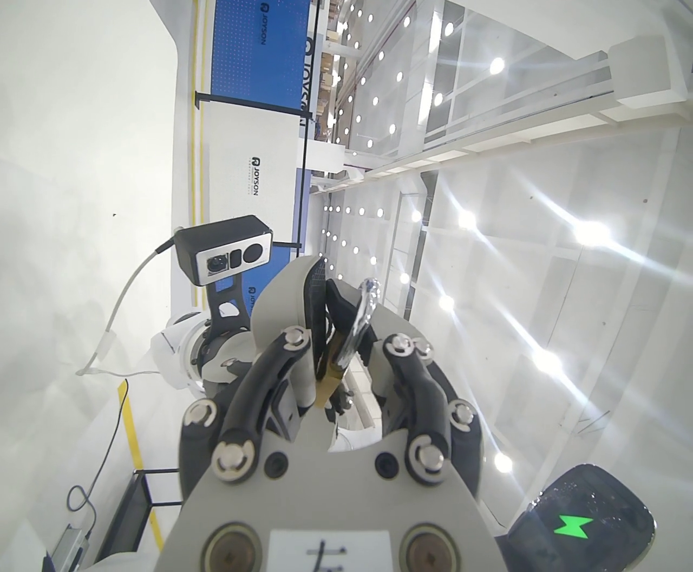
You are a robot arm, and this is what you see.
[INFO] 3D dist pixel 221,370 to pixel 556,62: 4.6 meters
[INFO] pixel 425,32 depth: 4.0 meters
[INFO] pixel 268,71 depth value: 2.4 meters
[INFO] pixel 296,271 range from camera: 0.1 meters
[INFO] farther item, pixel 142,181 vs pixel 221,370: pixel 142,181
